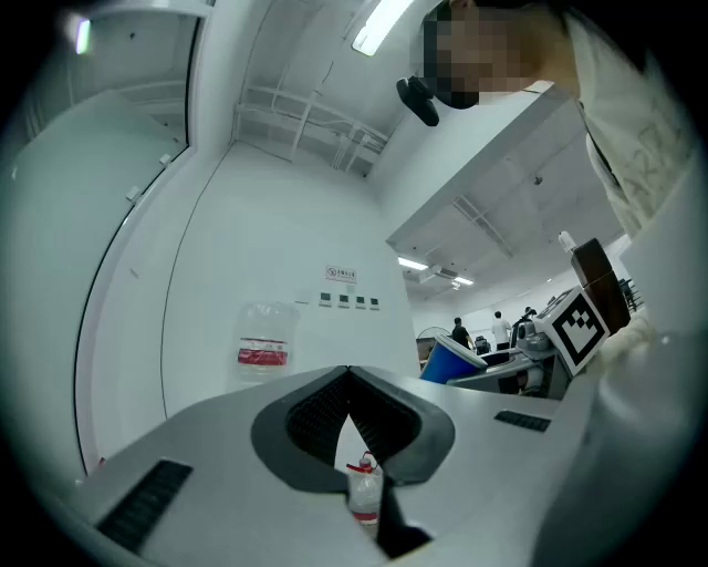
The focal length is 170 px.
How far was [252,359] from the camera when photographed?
0.570m

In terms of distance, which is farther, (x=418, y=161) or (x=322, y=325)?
(x=418, y=161)

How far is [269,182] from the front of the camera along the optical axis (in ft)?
4.506

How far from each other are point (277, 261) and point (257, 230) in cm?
30.3

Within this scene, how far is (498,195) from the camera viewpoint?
2.831m

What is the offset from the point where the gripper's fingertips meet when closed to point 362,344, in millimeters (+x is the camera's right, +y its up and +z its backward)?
(55, -391, -1026)

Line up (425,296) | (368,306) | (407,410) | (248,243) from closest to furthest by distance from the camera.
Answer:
1. (407,410)
2. (248,243)
3. (368,306)
4. (425,296)

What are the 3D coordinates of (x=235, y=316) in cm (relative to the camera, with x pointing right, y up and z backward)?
(-66.2, -18.9, -80.9)

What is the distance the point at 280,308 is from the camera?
0.714 metres

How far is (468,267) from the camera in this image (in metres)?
5.560

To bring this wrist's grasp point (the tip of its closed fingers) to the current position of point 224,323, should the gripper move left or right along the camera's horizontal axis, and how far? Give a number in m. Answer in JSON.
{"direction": "left", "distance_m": 0.713}

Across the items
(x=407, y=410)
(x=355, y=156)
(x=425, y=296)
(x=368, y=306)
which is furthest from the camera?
(x=425, y=296)

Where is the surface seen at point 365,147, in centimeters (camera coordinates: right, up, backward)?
(17.2, 189.1, -195.9)

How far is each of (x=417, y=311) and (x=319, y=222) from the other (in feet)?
16.734

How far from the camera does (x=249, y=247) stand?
1.024 metres

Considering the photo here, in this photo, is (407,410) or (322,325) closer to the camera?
(407,410)

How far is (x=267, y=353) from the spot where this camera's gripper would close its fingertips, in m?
0.658

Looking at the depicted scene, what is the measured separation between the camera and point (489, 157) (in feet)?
3.010

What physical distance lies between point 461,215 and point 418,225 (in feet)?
8.926

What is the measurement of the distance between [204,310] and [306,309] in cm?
61.1

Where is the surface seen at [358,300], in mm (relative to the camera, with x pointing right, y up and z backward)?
(44, -143, -1292)

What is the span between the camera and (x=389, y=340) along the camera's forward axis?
126.8 centimetres

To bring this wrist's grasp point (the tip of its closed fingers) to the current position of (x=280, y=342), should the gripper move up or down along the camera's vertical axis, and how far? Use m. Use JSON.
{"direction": "down", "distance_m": 0.211}

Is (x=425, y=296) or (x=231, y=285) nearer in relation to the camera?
(x=231, y=285)

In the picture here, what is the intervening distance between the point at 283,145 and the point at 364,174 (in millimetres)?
1315

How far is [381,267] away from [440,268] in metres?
3.633

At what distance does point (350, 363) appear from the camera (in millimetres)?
1028
